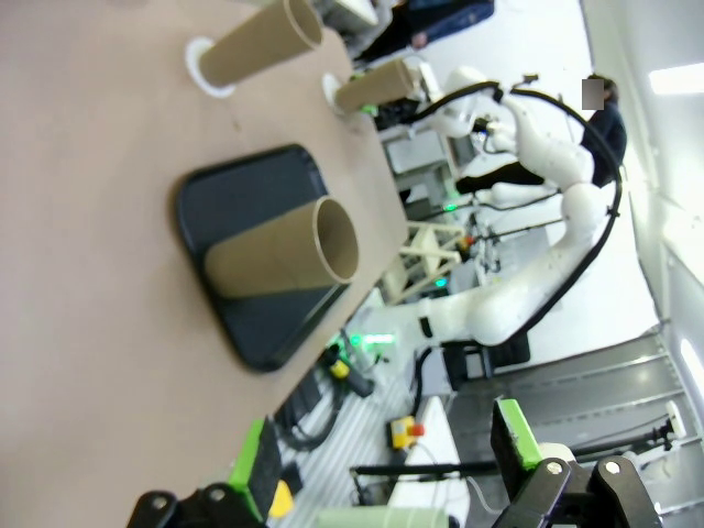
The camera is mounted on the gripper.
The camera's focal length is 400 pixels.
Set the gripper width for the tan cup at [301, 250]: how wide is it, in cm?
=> 7.3 cm
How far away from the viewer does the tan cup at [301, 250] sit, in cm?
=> 35.5 cm
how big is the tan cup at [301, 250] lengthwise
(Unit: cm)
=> 16.9 cm
